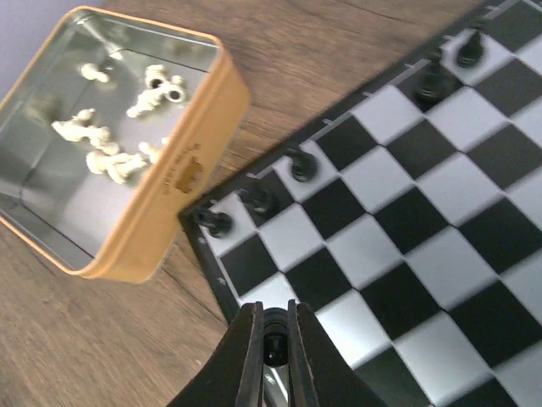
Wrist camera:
* **the point at (196, 59) depth beyond the point at (434, 179):** 3 inches
* **the point at (35, 103) depth beyond the point at (345, 281):** 4 inches
* **depth to the point at (305, 269):** 8 inches
* **sensor-to-point at (446, 146) distance:** 8 inches
